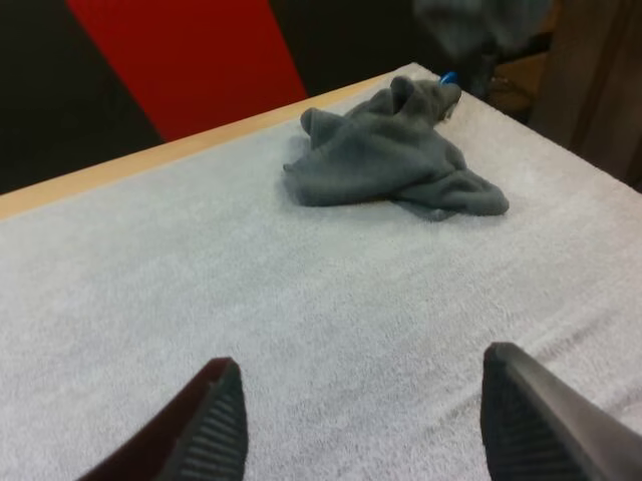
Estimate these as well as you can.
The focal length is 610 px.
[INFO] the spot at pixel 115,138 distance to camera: 40 in
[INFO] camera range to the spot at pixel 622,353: 21 in
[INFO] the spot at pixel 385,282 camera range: 23 in
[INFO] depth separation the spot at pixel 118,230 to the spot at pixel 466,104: 9 in
